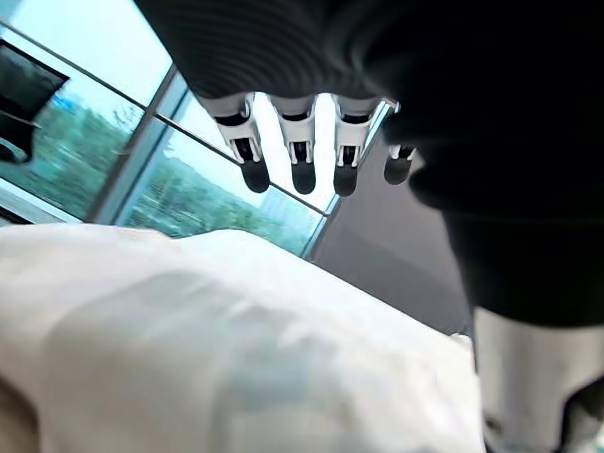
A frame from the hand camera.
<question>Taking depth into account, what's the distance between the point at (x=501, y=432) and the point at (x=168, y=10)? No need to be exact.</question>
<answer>5 in</answer>
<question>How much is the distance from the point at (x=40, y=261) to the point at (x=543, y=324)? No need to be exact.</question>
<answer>7 in</answer>
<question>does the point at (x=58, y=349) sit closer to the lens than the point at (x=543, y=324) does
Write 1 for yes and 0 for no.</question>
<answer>0</answer>
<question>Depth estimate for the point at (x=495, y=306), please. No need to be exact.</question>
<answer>2 in</answer>
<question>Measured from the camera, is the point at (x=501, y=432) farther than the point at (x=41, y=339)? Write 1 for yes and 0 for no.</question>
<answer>0</answer>
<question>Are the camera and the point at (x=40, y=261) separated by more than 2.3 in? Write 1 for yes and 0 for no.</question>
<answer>1</answer>
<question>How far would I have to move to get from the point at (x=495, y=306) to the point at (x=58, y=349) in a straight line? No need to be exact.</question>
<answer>5 in</answer>
